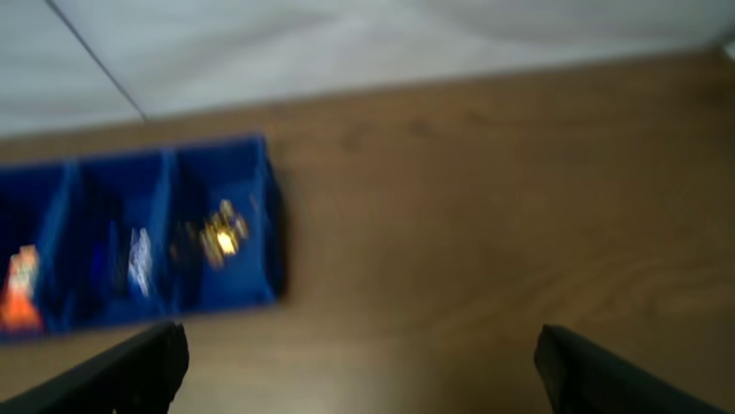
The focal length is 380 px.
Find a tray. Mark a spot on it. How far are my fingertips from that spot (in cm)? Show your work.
Where the fingertips would meet: pixel (366, 326), depth ≈ 9.9 cm
Tray: pixel (139, 311), depth ≈ 36.0 cm
Ahead = object depth - fingertip depth = 36.0 - 9.9 = 26.1 cm
Right of the fingertips ≈ -21.8 cm
Down from the fingertips ≈ 6.6 cm
Straight-line distance = √(ahead² + right² + down²) = √(26.1² + (-21.8)² + 6.6²) = 34.6 cm
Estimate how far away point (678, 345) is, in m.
0.348
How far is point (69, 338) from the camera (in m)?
0.375
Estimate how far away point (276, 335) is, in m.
0.369
